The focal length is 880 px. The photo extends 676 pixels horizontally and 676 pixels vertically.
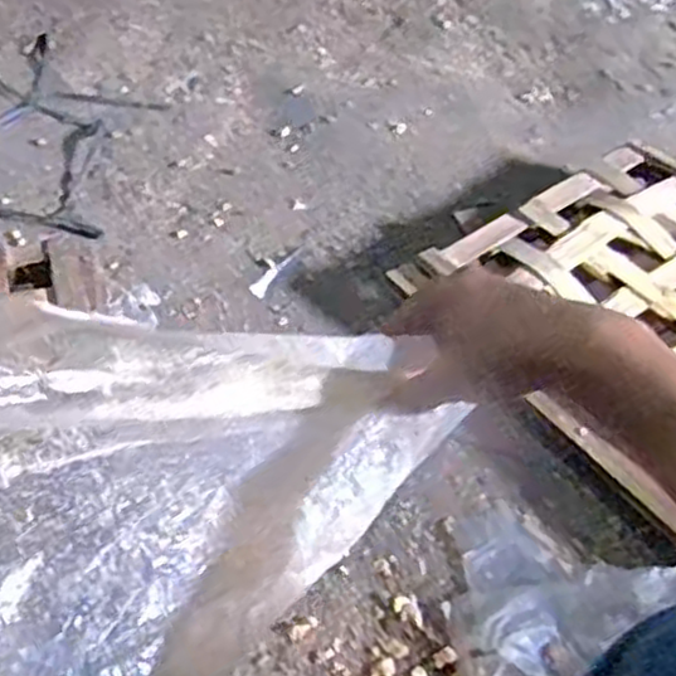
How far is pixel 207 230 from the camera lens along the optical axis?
908 mm

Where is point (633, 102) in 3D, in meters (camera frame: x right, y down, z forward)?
(0.342, -0.279, 1.096)

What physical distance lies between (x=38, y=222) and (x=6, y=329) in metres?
0.633

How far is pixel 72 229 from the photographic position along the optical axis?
871 mm

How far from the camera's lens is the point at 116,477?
372mm

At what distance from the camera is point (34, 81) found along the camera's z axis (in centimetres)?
108.0

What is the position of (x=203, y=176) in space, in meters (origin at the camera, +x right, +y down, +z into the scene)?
(-0.153, -0.182, 0.971)

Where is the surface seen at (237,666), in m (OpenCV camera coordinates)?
(-0.072, 0.228, 0.608)

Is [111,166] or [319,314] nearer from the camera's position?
[319,314]

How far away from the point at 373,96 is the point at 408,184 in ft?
0.550

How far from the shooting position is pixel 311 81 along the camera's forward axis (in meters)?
1.096

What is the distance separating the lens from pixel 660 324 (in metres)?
0.799

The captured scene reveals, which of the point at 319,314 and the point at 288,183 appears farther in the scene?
the point at 288,183

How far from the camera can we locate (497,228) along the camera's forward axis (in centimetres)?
85.3

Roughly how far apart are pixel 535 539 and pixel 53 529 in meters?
0.434

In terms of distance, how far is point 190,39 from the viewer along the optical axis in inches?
45.24

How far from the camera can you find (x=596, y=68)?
1141 mm

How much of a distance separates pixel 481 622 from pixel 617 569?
102 millimetres

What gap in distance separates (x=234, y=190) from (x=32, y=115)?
0.289m

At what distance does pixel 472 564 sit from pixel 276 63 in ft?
2.326
